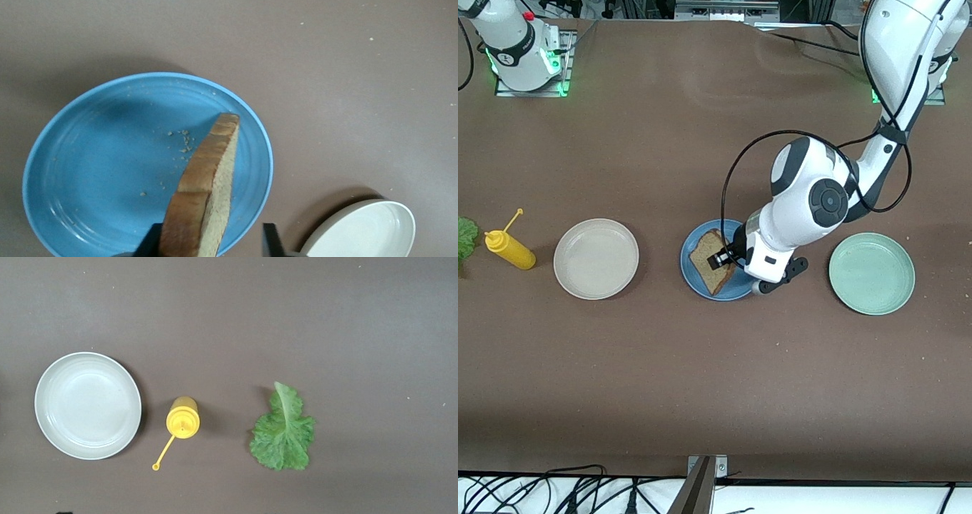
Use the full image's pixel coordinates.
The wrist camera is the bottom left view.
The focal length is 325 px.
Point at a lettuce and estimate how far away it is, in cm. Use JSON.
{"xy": [283, 432], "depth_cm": 57.8}
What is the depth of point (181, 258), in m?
0.566
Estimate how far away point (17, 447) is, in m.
0.631
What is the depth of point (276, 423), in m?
0.585
